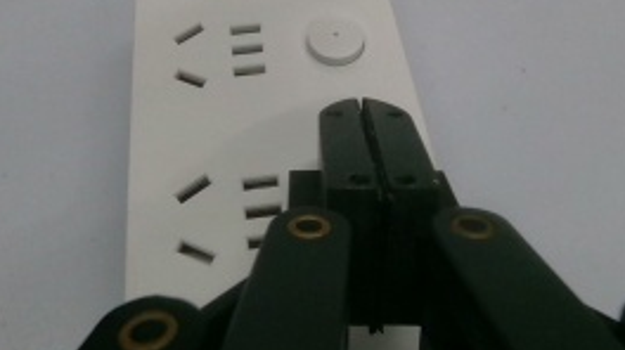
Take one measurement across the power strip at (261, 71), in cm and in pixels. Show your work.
Real size ≈ 6.7 cm
Endpoints: (134, 67), (411, 77)
Size in pixels = √((411 - 134)² + (77 - 67)²) = 277 px
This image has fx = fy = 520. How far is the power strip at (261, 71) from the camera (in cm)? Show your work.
Distance from the camera = focal length × real size / size in pixels = 520 × 6.7 / 277 = 12.6 cm
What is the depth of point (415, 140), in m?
0.088
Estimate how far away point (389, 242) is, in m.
0.077
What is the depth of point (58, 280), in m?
0.129
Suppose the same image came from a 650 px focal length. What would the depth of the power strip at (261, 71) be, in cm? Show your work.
Distance from the camera = focal length × real size / size in pixels = 650 × 6.7 / 277 = 15.7 cm
